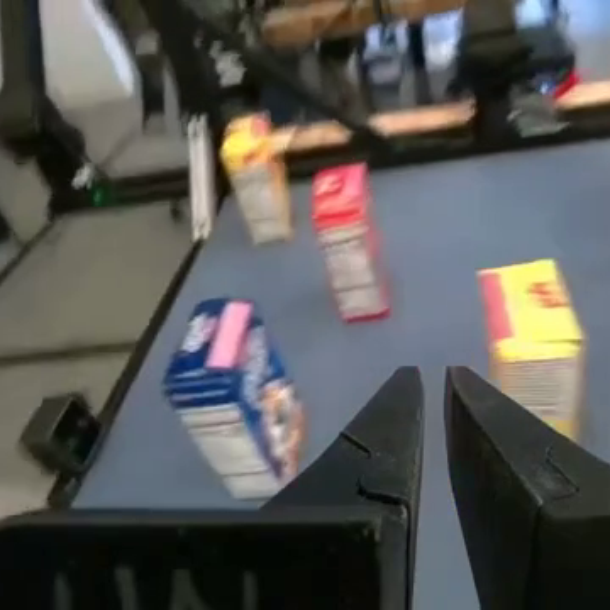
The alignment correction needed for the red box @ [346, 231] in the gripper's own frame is 0.042 m to the left and 0.034 m down.
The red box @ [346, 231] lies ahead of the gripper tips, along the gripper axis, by 0.298 m.
